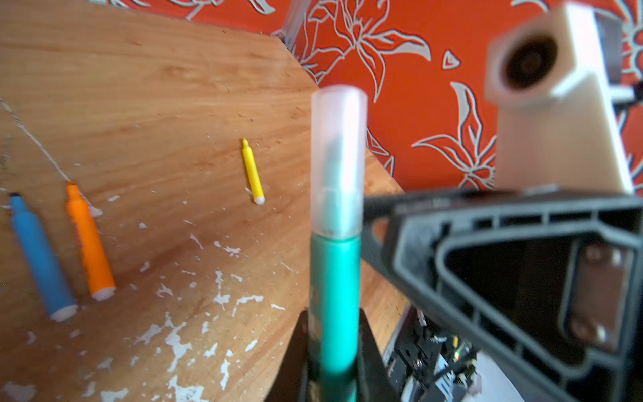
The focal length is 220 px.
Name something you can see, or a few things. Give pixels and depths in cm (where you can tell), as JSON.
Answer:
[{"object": "yellow pen", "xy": [253, 174], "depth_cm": 35.8}, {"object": "clear pen cap", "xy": [339, 156]}, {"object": "teal green pen", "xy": [336, 295], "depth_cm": 6.1}]

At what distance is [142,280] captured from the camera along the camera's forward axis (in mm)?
231

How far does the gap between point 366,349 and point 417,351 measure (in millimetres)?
367

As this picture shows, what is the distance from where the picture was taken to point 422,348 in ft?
1.183

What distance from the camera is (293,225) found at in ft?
1.188

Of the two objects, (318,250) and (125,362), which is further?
(125,362)

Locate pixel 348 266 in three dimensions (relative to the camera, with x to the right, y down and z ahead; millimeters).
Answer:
(6, 18, 61)

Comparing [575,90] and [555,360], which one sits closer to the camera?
[555,360]

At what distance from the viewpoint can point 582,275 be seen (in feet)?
0.239

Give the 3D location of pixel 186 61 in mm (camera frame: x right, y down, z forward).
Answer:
(-267, -233, 426)

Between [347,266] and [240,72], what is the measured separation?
551 mm

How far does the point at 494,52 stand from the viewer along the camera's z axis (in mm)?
117

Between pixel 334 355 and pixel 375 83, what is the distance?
0.679 metres

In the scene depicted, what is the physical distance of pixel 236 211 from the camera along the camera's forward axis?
0.324 metres

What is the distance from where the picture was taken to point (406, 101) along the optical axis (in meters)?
0.608

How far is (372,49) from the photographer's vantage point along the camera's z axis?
615 mm

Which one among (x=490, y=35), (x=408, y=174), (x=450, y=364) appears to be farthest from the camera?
(x=408, y=174)

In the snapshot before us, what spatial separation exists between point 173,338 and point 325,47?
73.9 centimetres
